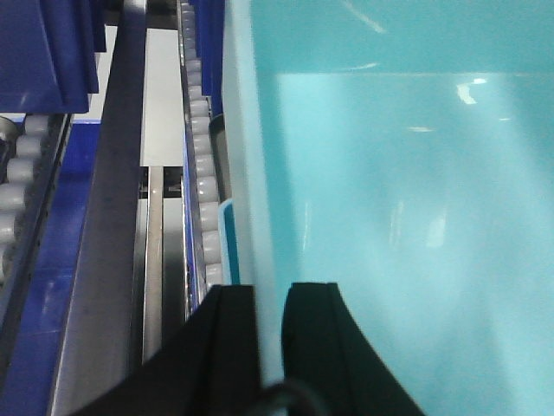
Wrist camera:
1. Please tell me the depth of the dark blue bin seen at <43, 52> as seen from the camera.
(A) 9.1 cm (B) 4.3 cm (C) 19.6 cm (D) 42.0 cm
(D)
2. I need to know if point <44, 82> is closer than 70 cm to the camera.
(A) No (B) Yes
(B)
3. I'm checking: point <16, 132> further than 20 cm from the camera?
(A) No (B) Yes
(B)
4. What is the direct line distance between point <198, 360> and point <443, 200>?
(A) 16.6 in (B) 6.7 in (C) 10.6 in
(B)
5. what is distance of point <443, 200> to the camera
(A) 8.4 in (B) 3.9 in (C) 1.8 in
(A)
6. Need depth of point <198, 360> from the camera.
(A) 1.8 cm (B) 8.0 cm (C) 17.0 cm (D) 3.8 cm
(B)
